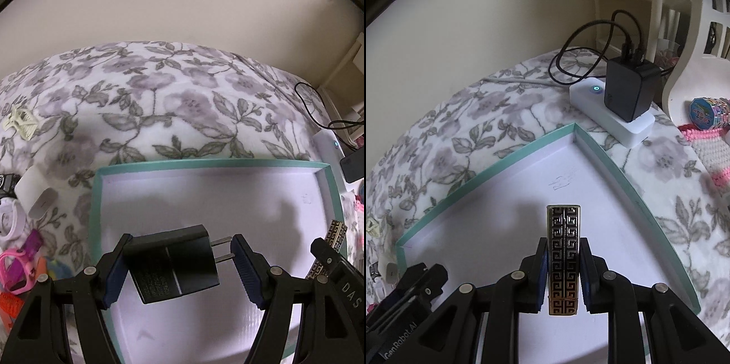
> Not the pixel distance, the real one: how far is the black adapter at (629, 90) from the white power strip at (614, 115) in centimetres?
4.6 cm
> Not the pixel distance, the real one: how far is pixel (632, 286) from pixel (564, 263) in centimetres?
4.8 cm
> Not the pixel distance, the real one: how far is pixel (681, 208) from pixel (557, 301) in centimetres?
15.7 cm
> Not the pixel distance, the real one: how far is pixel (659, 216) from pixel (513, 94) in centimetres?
28.3 cm
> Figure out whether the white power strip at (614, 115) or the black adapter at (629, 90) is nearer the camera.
the black adapter
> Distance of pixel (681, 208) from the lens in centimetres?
14.4 cm
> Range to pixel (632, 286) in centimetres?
5.9 cm
